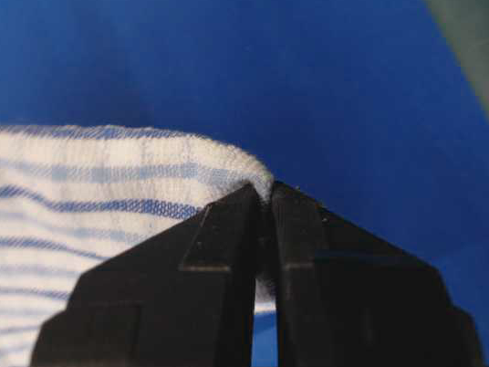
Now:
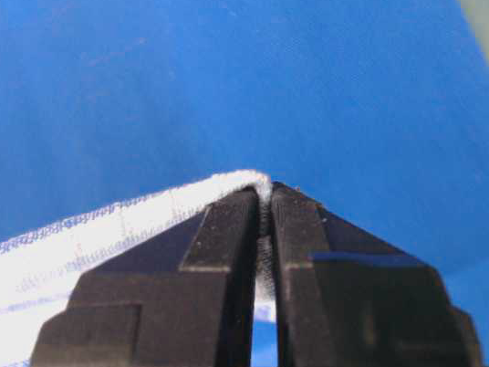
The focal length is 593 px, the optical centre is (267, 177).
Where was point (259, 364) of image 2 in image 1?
hidden
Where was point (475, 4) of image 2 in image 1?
[461, 31]
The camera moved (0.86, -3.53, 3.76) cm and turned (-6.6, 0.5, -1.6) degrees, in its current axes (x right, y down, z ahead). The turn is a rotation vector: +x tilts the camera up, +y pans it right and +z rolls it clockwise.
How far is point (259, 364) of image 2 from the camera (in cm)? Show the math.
Match in image 1: hidden, so can't triangulate
Depth by eye ≈ 25.8 cm
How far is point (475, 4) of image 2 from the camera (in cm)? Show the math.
Match in image 1: (461, 31)
Lens distortion: small
With the camera's turn undone = (461, 31) rotated by (6.6, -0.5, 1.6) degrees = (467, -38)
Shift in y = -38 − 4 = -42 px
Pixels from centre = -38 − 177 = -215 px
Depth = (focal length × move down − pixels from centre × move ahead) / shift = (593 × (-3.53) − (-215) × 3.76) / (-42) = (-2093.29 − (-808.4)) / (-42) = -1284.89 / (-42) = 30.6 cm
